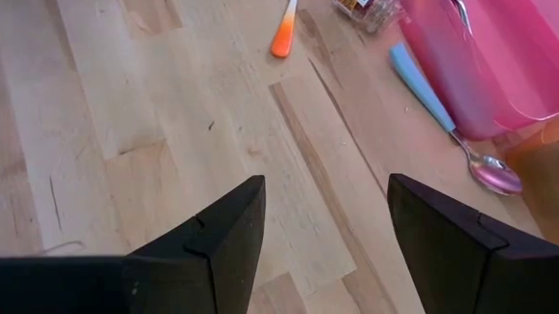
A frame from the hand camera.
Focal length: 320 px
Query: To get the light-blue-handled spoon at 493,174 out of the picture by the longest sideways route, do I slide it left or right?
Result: Left.
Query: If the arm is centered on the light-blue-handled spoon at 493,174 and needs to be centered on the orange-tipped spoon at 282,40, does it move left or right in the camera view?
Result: Left.
